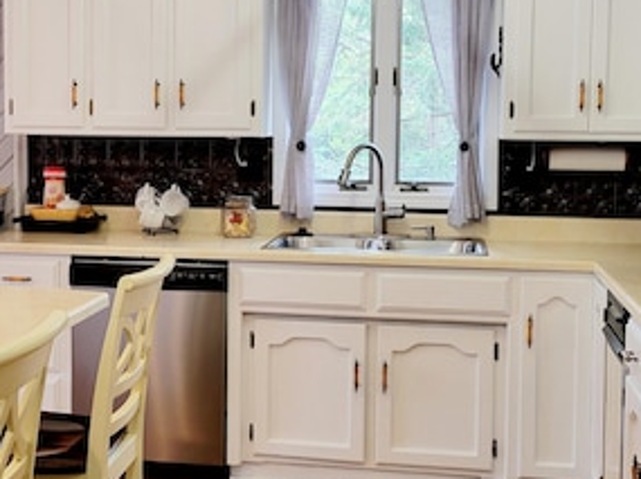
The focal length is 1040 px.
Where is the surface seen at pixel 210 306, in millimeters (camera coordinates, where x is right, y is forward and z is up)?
(-411, 3848, -249)

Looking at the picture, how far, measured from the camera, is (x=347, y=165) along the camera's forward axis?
409cm

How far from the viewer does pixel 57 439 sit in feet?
8.08

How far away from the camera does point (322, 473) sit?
3.93 m

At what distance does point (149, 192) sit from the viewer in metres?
4.25

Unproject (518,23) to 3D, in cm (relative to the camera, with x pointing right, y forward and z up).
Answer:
(74, 392, 81)

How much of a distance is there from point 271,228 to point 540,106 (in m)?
1.20

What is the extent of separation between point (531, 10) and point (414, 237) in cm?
100

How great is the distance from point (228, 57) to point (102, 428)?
6.94ft

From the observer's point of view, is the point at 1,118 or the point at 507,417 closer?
the point at 507,417

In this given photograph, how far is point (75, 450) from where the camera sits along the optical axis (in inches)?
94.9

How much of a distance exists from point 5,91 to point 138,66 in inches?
24.2

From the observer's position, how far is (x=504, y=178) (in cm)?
424

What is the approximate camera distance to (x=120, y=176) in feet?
14.6

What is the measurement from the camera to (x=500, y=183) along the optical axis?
13.9 ft

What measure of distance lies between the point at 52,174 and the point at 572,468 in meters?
2.35

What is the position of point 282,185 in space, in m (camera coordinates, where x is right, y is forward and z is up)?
(-0.16, 4.31, 0.23)

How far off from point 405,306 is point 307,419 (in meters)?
0.57

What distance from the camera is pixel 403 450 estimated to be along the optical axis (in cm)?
384

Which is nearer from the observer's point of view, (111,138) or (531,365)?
(531,365)
